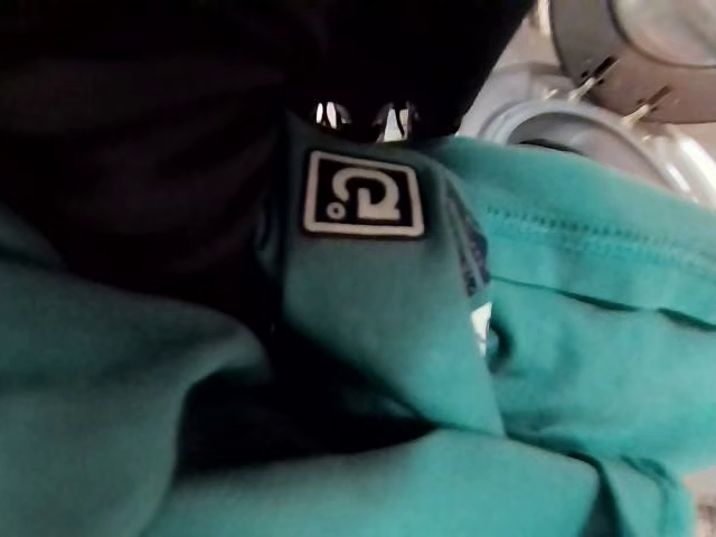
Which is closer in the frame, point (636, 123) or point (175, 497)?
point (175, 497)

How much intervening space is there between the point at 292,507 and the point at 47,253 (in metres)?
0.064

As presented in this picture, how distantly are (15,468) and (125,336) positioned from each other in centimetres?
2.4

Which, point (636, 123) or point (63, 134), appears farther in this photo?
point (636, 123)

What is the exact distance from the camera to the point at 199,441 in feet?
0.217

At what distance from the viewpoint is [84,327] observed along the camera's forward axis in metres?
0.061

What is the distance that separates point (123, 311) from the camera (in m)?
0.065

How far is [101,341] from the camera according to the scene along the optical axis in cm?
6.1

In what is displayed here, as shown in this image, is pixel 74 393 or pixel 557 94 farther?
pixel 557 94

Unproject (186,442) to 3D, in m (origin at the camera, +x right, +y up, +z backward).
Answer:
(-0.030, -0.028, -0.064)

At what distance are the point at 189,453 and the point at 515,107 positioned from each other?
1.624 ft

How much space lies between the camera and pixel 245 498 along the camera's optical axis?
2.36 inches

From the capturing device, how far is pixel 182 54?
6.5 centimetres

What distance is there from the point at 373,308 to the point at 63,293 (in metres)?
0.055

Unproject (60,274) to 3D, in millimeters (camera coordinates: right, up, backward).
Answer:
(-53, 3, -64)

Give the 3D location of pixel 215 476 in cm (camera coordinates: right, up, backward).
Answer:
(-2.4, -3.3, -6.1)

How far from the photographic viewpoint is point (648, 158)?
43.1 centimetres

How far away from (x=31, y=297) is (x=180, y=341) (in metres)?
0.024

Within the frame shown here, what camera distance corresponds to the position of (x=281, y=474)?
6.4 centimetres

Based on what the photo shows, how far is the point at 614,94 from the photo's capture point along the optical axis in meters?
0.424

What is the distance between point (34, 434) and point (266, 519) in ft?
0.125
